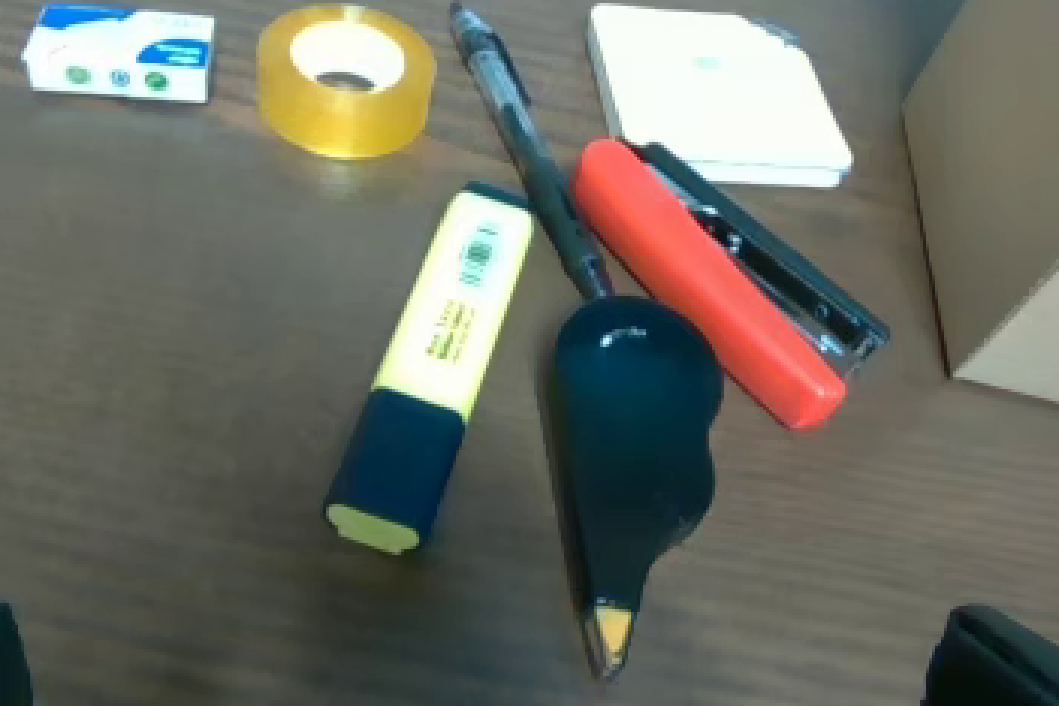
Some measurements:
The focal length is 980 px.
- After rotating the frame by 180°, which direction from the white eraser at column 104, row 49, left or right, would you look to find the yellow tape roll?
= left
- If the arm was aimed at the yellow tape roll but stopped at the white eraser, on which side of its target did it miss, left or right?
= left
